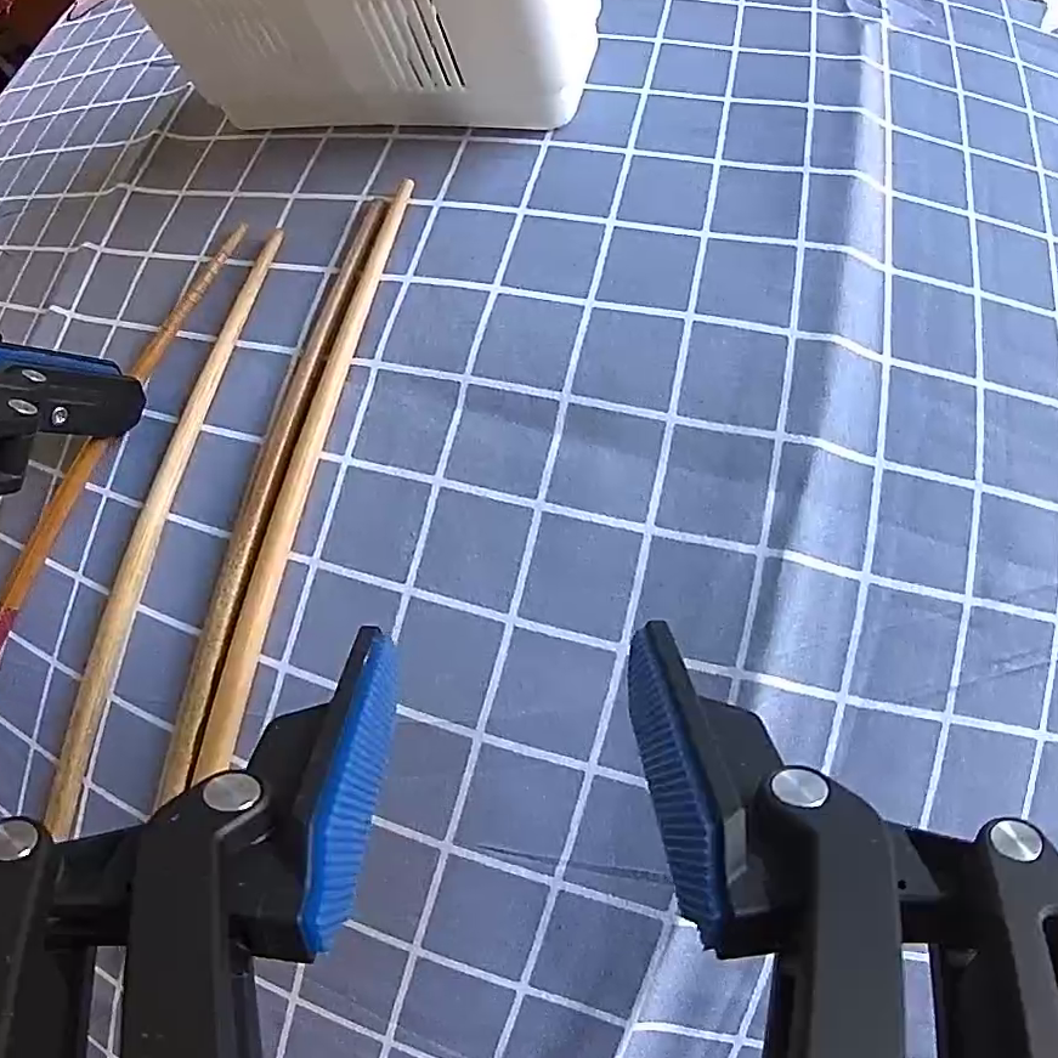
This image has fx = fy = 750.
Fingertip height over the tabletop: 1.3 inches
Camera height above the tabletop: 6.5 inches
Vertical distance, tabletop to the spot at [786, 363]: 0.0 inches
